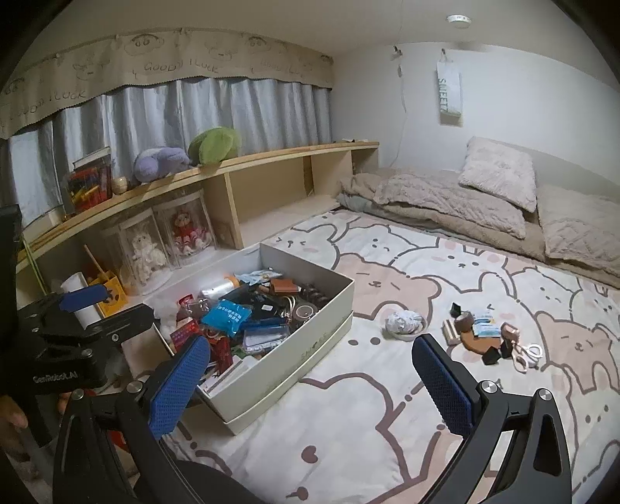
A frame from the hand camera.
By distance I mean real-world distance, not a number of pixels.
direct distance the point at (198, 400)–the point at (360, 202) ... 955 mm.
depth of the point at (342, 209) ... 1064 mm.
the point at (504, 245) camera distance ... 680 mm.
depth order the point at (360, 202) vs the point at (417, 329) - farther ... The point at (360, 202).
